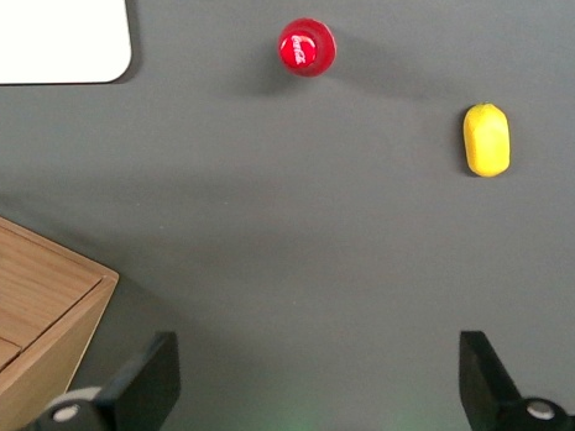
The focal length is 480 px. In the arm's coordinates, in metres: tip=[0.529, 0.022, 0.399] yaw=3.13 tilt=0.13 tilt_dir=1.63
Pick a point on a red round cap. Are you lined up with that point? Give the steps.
Red round cap: at (308, 48)
Going straight down, the gripper lands at: (332, 134)
Error right in the picture: about -0.012 m
Error up in the picture: about 0.094 m
Picture right, in the arm's axes = (cos(yaw), sin(yaw)) = (cos(3.13), sin(3.13)) = (-1.000, 0.012)
Picture up, in the arm's axes = (-sin(yaw), cos(yaw)) = (-0.012, -1.000)
Move = error right * picture right + error up * picture up = -0.012 * (-1.000, 0.012) + 0.094 * (-0.012, -1.000) = (0.011, -0.094) m
New position = tip + move = (0.529, 0.022) + (0.011, -0.094) = (0.540, -0.072) m
Length of the move = sqrt(0.011^2 + (-0.094)^2) = 0.095 m
Lined up (within 0.02 m)? 0.095 >= 0.02, so no
